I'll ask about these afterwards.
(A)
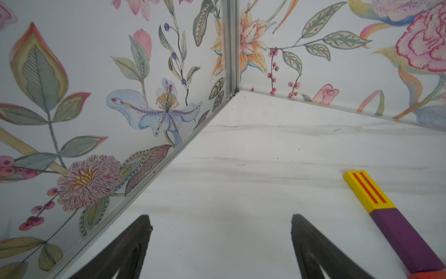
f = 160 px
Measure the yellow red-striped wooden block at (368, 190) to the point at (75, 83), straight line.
Around 42.1 centimeters.
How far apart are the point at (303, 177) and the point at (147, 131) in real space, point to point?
Around 30.3 centimeters.
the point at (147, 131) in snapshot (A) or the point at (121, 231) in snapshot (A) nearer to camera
The point at (121, 231) in snapshot (A).
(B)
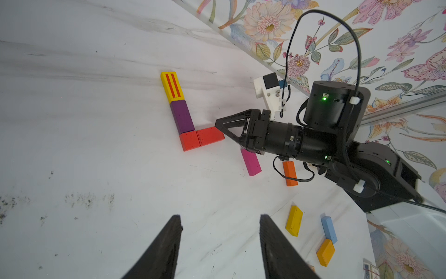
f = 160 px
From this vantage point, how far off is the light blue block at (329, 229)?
Around 43.4 centimeters.
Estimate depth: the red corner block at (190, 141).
Around 28.9 centimeters.
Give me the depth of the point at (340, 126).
Around 20.3 centimeters.
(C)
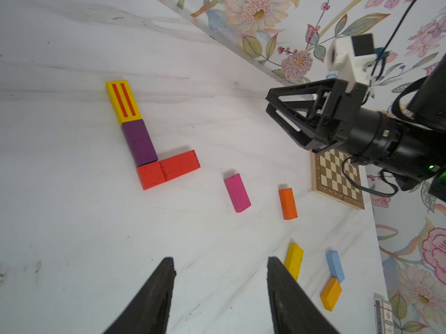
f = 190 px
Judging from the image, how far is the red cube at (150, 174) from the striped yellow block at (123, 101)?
Around 10.4 centimeters.
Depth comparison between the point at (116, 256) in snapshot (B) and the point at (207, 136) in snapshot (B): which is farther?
The point at (207, 136) in snapshot (B).
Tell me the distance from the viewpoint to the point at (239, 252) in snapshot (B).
Around 29.8 centimeters.
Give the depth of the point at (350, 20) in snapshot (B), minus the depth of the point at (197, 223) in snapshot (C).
12.9 centimeters.
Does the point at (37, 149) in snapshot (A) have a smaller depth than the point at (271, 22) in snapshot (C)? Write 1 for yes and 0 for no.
1
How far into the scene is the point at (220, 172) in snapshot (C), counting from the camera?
Around 33.8 centimeters.
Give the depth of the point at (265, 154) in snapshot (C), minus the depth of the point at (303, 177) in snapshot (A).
15.8 centimeters.
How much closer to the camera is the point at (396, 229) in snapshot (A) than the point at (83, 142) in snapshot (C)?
5.4 centimeters.
